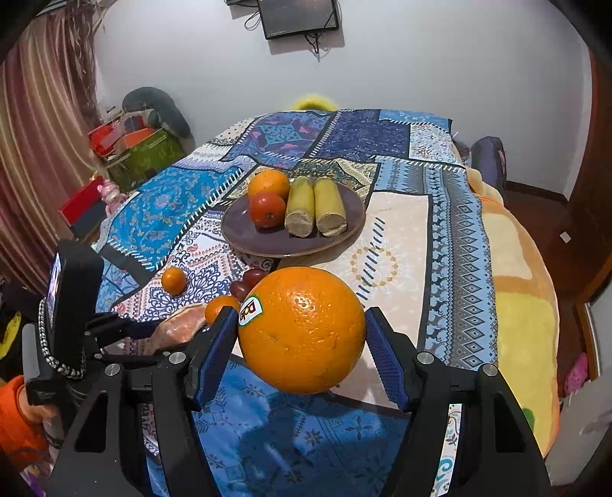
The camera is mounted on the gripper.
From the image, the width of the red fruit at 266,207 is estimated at 1.8 in.
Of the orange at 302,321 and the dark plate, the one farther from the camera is the dark plate.
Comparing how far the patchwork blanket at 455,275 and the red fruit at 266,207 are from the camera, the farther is the red fruit.
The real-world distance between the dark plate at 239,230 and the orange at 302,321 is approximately 9.2 in.
